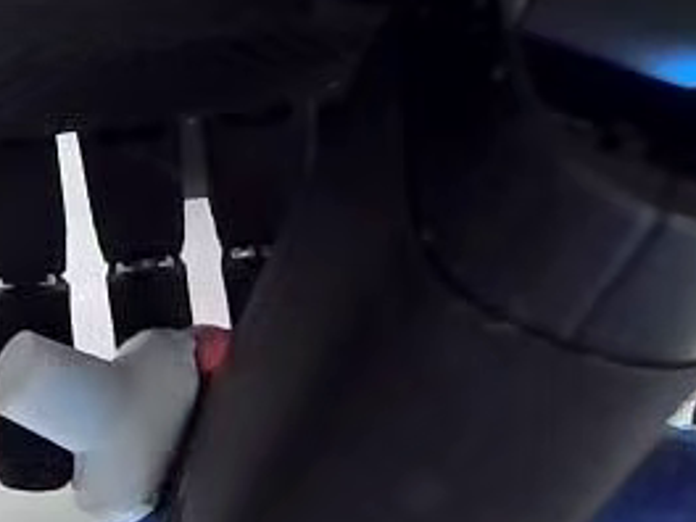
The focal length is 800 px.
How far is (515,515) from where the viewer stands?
7.1 cm

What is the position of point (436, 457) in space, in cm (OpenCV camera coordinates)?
(0.7, 1.7, 6.9)

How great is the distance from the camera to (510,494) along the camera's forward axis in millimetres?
70

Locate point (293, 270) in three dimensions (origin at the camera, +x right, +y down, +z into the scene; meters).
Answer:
(-0.005, 0.001, 0.069)

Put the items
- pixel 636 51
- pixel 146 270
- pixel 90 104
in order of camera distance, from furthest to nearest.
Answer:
pixel 146 270, pixel 90 104, pixel 636 51

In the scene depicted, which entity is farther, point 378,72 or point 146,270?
point 146,270

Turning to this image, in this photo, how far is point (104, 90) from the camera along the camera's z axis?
0.260 ft

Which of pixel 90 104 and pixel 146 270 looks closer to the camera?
pixel 90 104

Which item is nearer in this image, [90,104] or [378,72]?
[378,72]

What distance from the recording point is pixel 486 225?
5.7 cm

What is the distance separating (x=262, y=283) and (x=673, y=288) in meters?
0.034

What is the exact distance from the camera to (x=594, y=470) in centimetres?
7.0

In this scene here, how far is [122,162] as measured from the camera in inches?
5.48

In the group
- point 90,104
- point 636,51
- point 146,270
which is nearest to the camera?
point 636,51

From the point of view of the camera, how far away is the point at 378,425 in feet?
0.228

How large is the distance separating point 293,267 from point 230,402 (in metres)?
0.020

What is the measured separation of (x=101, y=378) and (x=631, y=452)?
0.076 meters

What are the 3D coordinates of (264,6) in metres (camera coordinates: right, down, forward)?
(-0.007, -0.019, 0.063)

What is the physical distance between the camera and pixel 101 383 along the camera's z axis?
0.381 feet

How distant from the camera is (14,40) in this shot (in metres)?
0.067

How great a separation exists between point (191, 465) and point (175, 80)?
0.146 ft
